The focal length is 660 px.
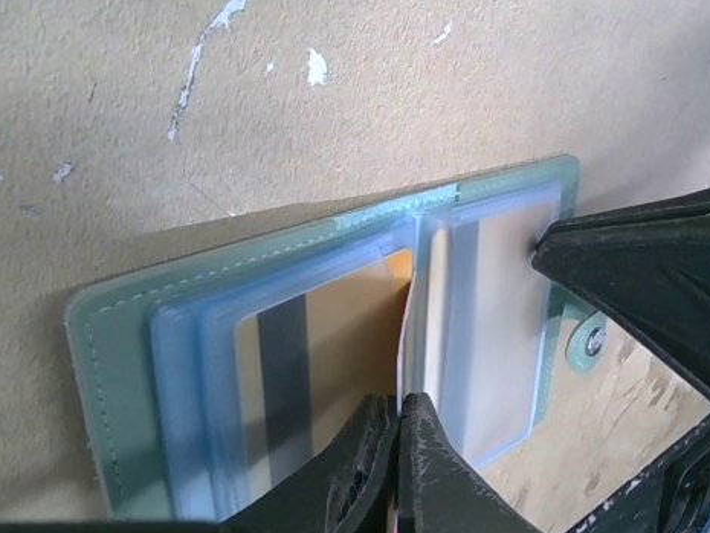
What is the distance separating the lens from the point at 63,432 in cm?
13.1

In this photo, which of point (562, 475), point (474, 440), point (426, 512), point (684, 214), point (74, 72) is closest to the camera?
point (426, 512)

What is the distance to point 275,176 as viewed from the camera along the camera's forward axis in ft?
0.464

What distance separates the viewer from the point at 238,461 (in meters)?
0.154

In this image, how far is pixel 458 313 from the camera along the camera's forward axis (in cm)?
19.1

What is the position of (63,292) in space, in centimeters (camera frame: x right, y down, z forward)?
(-5.1, 0.5, 12.2)

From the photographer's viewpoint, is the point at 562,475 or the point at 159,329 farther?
the point at 562,475

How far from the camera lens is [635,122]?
0.227 meters

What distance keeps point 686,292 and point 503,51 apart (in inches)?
3.30

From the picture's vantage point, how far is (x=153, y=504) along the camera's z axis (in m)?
0.144

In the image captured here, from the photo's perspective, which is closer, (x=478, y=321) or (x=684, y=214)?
(x=684, y=214)

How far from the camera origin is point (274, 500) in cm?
8.5

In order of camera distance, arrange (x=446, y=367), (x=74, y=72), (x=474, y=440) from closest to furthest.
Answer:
(x=74, y=72) → (x=446, y=367) → (x=474, y=440)

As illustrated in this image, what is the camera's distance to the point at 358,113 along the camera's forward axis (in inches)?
5.88

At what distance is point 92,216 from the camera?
0.121 meters

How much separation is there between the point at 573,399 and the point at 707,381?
0.310 feet

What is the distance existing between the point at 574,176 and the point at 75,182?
15.3 centimetres

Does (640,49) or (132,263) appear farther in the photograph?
(640,49)

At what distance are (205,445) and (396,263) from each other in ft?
0.204

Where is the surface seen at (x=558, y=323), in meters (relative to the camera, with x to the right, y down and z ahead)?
(0.075, 0.021, 0.235)

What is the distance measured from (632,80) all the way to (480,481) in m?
0.176

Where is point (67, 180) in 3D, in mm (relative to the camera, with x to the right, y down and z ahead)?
(-48, -14, 117)
